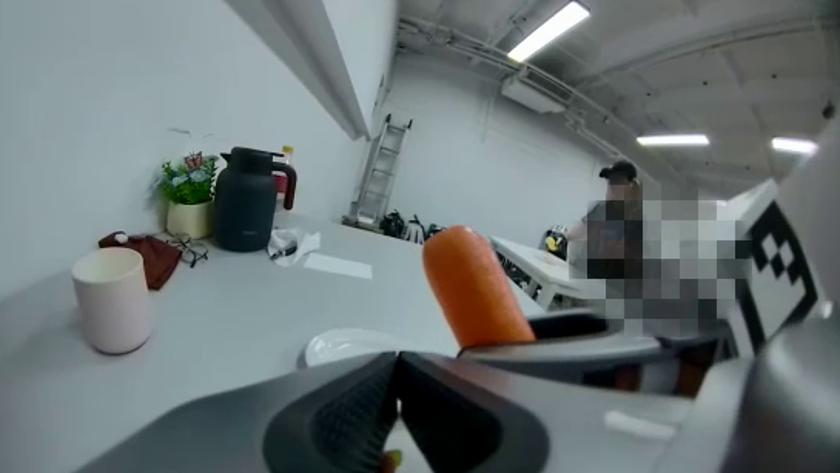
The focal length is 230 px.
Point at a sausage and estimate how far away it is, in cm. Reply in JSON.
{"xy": [477, 290], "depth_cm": 12.1}
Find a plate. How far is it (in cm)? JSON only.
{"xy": [350, 345], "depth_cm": 29.0}
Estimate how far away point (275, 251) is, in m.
0.486
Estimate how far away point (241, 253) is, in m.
0.450
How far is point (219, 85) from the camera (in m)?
0.467
